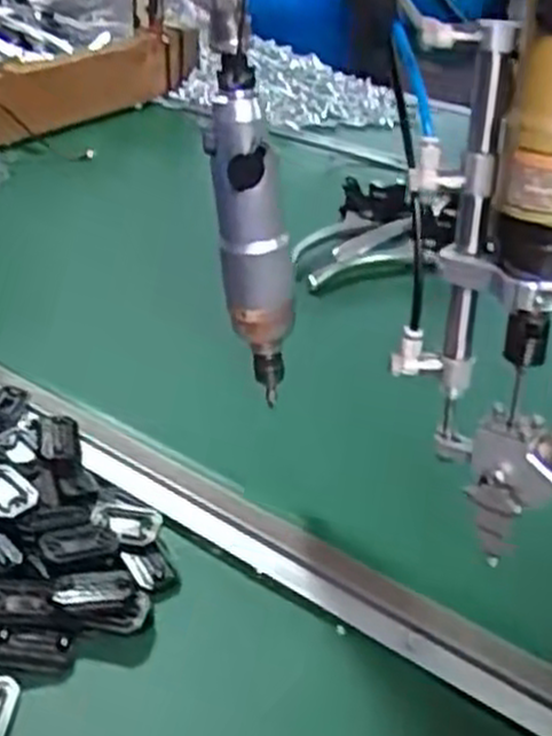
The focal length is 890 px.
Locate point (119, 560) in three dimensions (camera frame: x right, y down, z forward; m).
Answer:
(-0.088, 0.107, 0.510)

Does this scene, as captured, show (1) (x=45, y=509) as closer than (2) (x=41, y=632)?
No

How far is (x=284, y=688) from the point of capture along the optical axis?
1.532 feet

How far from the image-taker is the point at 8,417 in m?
0.609

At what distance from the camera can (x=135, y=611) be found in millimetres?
476

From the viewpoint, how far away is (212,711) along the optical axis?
0.463m

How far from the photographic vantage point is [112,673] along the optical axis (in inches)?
18.25

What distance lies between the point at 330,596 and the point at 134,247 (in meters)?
0.661

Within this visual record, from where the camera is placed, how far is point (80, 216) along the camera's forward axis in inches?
42.52

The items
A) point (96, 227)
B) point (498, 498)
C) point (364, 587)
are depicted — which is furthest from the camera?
point (96, 227)

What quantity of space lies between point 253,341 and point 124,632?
173 mm

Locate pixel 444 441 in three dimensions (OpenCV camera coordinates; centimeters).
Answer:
(7.8, 3.4, 41.9)

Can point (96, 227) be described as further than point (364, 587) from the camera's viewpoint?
Yes

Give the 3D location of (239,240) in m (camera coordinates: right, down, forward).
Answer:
(-0.020, -0.071, 0.490)

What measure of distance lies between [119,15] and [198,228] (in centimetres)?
62.2

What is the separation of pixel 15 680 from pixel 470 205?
12.36 inches

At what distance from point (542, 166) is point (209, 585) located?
0.300 meters

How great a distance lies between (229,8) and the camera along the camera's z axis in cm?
43.0

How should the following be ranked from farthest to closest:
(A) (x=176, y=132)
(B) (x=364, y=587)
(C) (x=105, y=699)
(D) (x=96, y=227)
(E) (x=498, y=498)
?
(A) (x=176, y=132) > (D) (x=96, y=227) > (B) (x=364, y=587) > (C) (x=105, y=699) > (E) (x=498, y=498)

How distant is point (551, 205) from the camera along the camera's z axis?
33.4 cm

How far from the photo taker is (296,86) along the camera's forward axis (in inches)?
49.87

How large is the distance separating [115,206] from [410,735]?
781 millimetres

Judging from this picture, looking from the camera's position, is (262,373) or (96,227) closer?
(262,373)
